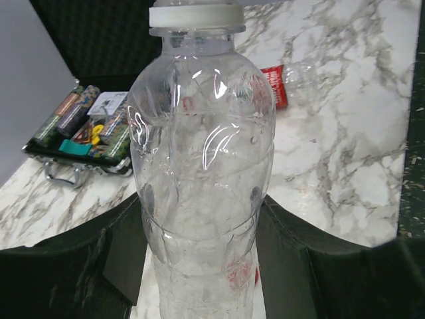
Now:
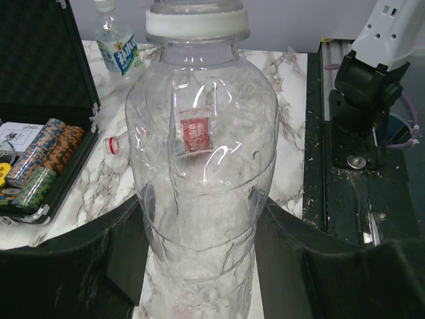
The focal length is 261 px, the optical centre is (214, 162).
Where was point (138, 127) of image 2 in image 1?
moved
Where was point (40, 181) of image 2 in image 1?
[124, 136]
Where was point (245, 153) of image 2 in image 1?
moved
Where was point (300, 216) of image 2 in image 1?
[398, 176]
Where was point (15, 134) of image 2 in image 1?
[109, 101]
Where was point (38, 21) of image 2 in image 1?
out of view
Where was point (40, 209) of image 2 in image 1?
[123, 160]
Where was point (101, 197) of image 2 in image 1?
hidden
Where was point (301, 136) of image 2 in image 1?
[406, 81]
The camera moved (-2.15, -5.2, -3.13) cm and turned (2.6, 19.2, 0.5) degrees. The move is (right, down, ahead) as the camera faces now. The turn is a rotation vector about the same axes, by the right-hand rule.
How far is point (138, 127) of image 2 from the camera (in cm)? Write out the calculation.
Match in image 1: it moved, so can't triangulate
Estimated depth ≈ 8.9 cm
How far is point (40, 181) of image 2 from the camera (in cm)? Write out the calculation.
Match in image 1: (124, 136)
Lens distortion: small
Corrected for the turn = (124, 136) rotated by (-2.6, -19.2, -0.5) degrees = (9, 145)
Parallax in y = 145 − 181 = -36 px
Pixels from centre = 145 − 162 = -17 px
Depth = (focal length × move down − pixels from centre × move ahead) ÷ parallax = (261 × (-5.2) − (-17) × (-3.13)) ÷ (-36) = (-1357.2 − 53.21) ÷ (-36) = -1410.41 ÷ (-36) = 39.2 cm
